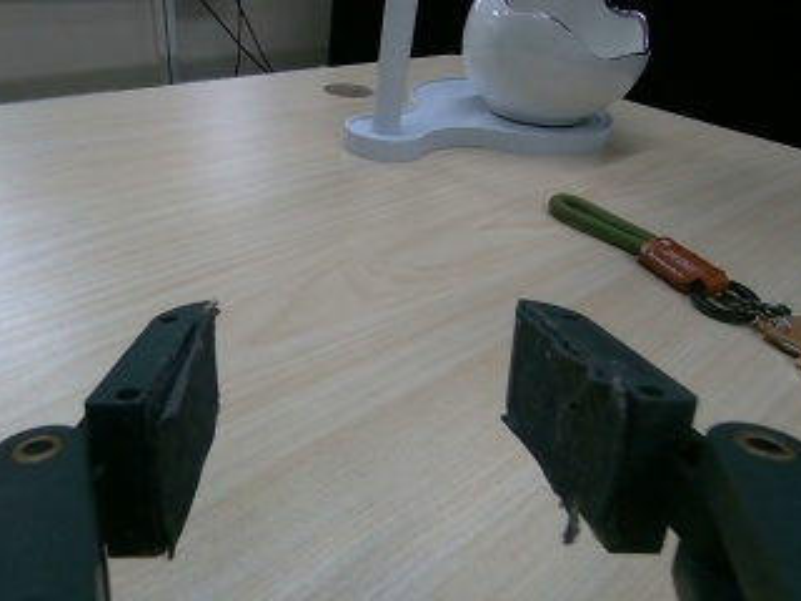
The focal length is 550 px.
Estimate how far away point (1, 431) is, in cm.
16.7
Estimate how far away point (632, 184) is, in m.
0.37
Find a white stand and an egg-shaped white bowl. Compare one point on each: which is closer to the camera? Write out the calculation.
White stand: at (449, 118), depth: about 41.3 cm
Egg-shaped white bowl: at (556, 53), depth: about 36.3 cm
Depths: 36.3 < 41.3
Answer: egg-shaped white bowl
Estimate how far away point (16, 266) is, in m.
0.24
